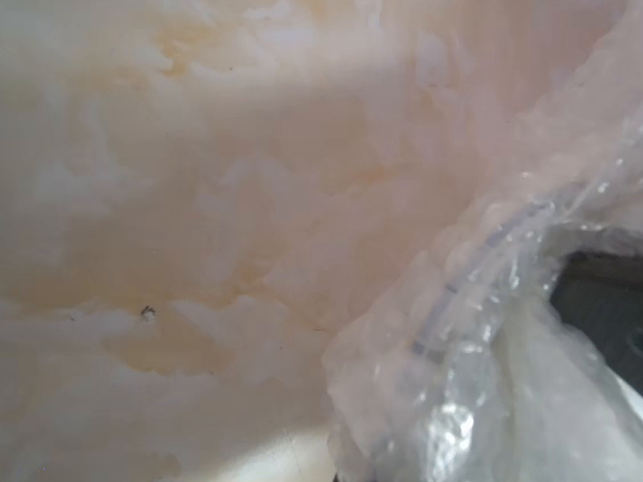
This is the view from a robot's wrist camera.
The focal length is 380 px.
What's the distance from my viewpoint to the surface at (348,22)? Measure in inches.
4.4 in
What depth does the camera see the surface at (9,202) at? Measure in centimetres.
9.4 cm
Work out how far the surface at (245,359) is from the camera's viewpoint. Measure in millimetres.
111 mm
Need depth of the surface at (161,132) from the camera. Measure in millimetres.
101 mm
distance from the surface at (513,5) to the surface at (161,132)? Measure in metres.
0.123 m
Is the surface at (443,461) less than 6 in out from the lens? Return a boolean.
true
